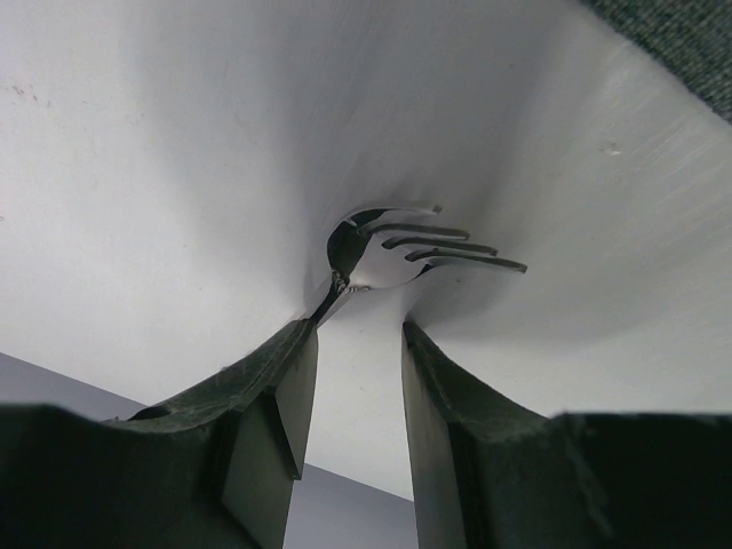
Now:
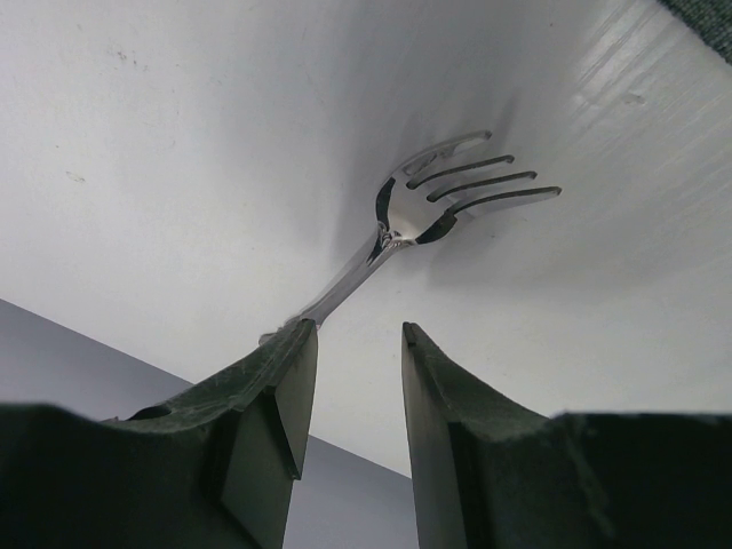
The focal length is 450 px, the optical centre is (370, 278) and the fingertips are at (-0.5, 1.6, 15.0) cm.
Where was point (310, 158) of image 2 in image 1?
[250, 200]
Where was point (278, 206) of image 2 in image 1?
[221, 247]
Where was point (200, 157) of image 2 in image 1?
[129, 196]
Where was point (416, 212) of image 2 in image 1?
[372, 258]
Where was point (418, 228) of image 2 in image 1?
[375, 273]
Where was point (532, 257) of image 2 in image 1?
[501, 303]
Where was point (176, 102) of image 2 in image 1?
[91, 140]
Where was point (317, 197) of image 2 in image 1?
[262, 239]
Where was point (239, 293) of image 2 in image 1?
[192, 329]
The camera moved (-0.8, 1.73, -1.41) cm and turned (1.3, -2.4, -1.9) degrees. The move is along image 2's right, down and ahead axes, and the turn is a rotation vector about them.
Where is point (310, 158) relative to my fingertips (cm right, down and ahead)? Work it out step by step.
Same point in image 1: (250, 200)
Lens distortion: small
Without the rotation = (250, 200) rotated by (-1.3, 2.4, 1.9) degrees = (273, 208)
Shift in y = 208 - 158 = 50 px
Pixels from centre = 208 - 278 = -70 px
Depth = (focal length * move down - pixels from centre * move ahead) / shift = (450 * 1.73 - (-70) * (-1.41)) / 50 = (778.5 - 98.7) / 50 = 679.8 / 50 = 13.6 cm
Right of the camera = (x - centre x) * depth / focal length = (310 - 370) * 13.6 / 450 = -1.8 cm
Down from the camera = (y - centre y) * depth / focal length = (158 - 278) * 13.6 / 450 = -3.6 cm
Offset = (right, down, depth) - fingertips = (-1.8, -3.6, 13.6) - (-0.5, 1.6, 15.0) = (-1.3, -5.2, -1.4) cm
Between the fingers? no
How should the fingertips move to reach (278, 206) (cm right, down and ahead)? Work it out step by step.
Same point in image 1: (221, 247)
Lens distortion: small
Without the rotation = (221, 247) rotated by (-1.3, 2.4, 1.9) degrees = (243, 253)
Shift in y = 253 - 206 = 47 px
Pixels from centre = 253 - 278 = -25 px
Depth = (focal length * move down - pixels from centre * move ahead) / shift = (450 * 1.73 - (-25) * (-1.41)) / 47 = (778.5 - 35.25) / 47 = 743.25 / 47 = 15.8 cm
Right of the camera = (x - centre x) * depth / focal length = (278 - 370) * 15.8 / 450 = -3.2 cm
Down from the camera = (y - centre y) * depth / focal length = (206 - 278) * 15.8 / 450 = -2.5 cm
Offset = (right, down, depth) - fingertips = (-3.2, -2.5, 15.8) - (-0.5, 1.6, 15.0) = (-2.7, -4.1, 0.8) cm
Between the fingers? no
